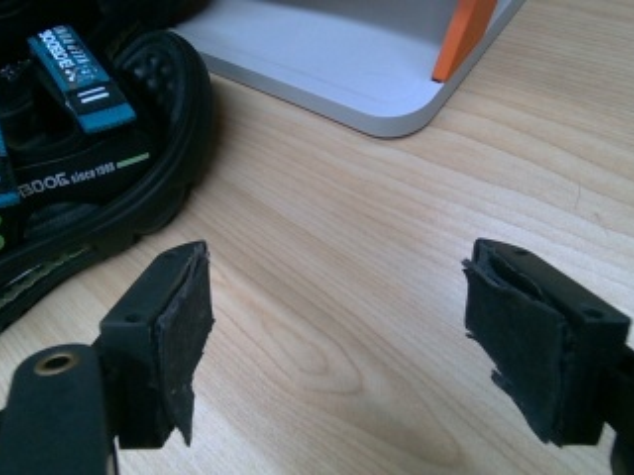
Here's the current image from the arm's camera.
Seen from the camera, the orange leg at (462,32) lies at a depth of 18.0 cm.
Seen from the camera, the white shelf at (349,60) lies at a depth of 21.3 cm.
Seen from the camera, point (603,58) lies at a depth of 20.3 cm.
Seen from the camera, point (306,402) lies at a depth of 14.8 cm.
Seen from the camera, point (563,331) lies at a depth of 7.0 cm.
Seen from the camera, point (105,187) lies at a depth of 16.8 cm.
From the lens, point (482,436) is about 13.5 cm away.
